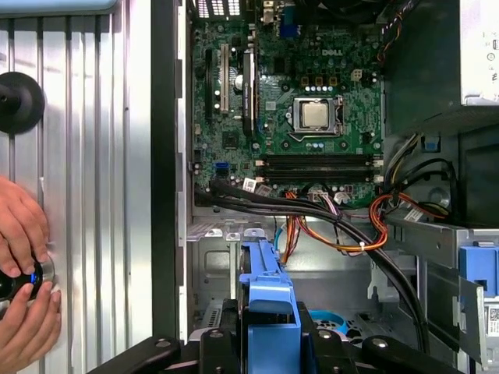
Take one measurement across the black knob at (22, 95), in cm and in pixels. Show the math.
Real size ≈ 8.0 cm
Endpoints: (22, 73), (22, 132)
Size in pixels = 132 - 73 = 59 px
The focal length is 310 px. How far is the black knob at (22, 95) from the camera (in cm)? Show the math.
Depth = focal length · real size / size in pixels = 310 · 8.0 / 59 = 42.0 cm
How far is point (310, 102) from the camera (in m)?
0.393
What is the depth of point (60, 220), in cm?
41.7
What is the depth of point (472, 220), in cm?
37.8
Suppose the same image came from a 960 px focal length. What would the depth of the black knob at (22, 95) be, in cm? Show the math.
Depth = focal length · real size / size in pixels = 960 · 8.0 / 59 = 130.2 cm
